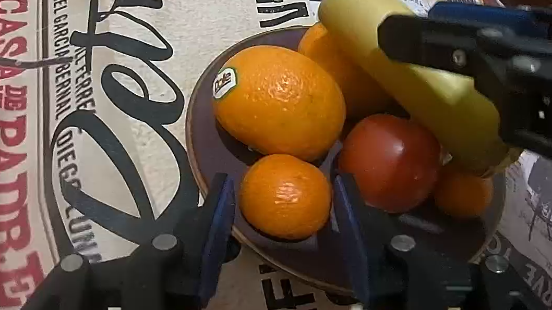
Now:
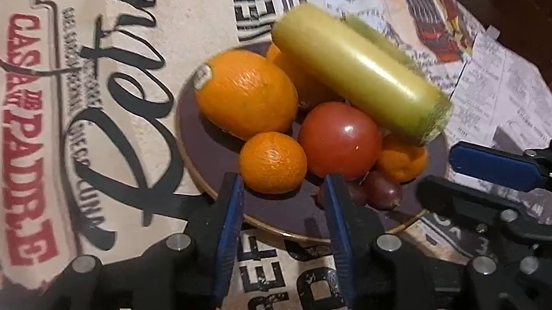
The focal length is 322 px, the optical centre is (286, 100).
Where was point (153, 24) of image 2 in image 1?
[159, 4]
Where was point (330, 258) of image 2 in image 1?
hidden
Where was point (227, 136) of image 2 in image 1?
[254, 153]
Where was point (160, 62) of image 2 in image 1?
[166, 50]
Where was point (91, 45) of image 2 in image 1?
[84, 29]
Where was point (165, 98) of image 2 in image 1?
[173, 97]
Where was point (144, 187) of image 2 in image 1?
[149, 218]
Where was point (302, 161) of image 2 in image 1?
hidden
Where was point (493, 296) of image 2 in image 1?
on the gripper
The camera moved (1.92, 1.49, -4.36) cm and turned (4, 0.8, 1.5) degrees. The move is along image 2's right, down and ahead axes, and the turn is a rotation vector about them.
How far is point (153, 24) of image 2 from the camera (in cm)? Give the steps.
In image 1: (159, 4)
Lens distortion: too large to triangulate
Depth by eye ≈ 28.0 cm
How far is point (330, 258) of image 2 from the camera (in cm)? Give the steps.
In image 1: hidden, so can't triangulate
Depth by eye ≈ 16.9 cm
